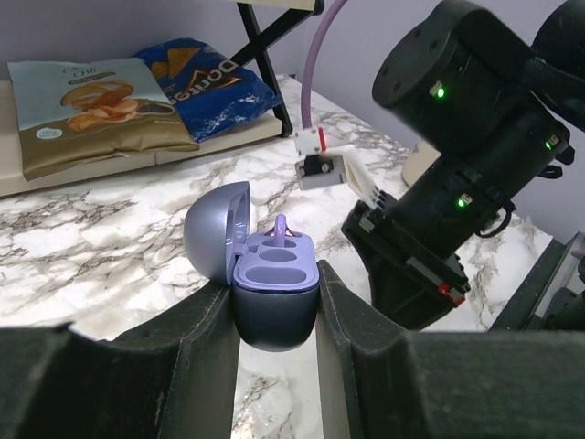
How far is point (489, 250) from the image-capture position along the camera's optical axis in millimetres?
541

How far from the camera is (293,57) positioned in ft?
3.05

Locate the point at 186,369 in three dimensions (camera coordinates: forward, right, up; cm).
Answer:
(6.8, -2.1, -2.8)

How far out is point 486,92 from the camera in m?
0.20

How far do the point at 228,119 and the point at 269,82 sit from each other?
160mm

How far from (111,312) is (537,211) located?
724 mm

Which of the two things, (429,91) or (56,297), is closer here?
(429,91)

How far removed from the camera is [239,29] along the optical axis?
75.2cm

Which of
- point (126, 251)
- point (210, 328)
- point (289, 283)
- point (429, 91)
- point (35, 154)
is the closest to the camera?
point (210, 328)

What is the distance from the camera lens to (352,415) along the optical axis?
0.06m

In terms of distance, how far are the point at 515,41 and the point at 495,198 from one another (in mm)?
94

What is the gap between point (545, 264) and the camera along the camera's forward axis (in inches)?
21.74

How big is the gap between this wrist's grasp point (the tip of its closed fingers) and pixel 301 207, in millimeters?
359

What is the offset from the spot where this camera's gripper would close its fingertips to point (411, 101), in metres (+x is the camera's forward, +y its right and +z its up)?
(0.048, 0.071, 0.086)

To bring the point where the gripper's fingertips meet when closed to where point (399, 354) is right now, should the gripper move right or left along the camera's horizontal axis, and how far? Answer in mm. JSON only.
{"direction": "right", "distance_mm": 18}

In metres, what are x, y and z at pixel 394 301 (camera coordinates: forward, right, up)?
(0.279, 0.078, -0.060)

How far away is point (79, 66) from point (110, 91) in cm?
9.7

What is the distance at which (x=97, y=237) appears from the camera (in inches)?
14.82

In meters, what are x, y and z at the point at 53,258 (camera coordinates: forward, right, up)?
(0.344, -0.234, -0.033)

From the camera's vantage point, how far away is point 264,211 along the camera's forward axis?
0.48 meters

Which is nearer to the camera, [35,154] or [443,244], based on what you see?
[443,244]

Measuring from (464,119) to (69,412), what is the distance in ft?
0.72

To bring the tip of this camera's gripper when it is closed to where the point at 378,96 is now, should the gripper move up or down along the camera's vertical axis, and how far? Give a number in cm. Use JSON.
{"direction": "up", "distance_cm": 9.6}

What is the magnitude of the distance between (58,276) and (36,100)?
0.28 metres

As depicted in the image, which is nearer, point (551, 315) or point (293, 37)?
point (551, 315)

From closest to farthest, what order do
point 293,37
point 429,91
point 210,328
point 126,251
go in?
point 210,328, point 429,91, point 126,251, point 293,37

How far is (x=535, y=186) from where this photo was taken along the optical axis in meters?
0.66
